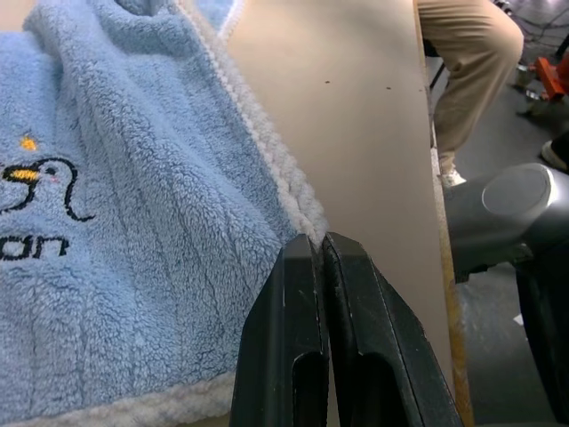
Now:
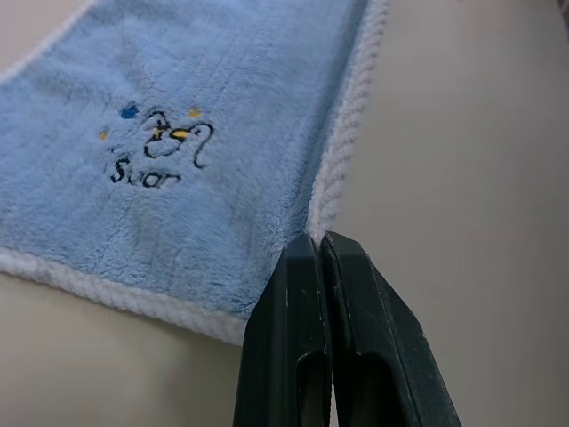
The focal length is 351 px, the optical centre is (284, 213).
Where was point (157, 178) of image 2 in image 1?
moved
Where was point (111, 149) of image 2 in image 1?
out of view
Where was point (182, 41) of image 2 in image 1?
out of view
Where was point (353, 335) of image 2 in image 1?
on the gripper
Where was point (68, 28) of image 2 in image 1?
out of view
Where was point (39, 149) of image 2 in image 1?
out of view
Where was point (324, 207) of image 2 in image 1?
moved
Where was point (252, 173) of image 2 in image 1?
moved
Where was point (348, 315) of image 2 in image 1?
on the gripper
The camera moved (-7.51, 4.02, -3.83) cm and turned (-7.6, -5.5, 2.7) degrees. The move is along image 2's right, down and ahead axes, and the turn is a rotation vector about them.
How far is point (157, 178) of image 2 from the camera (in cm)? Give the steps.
Same point in image 1: it moved, so can't triangulate
Depth by eye ≈ 12.7 cm
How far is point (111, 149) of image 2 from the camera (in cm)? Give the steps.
Same point in image 1: out of view, so can't triangulate
Depth by eye ≈ 13.8 cm
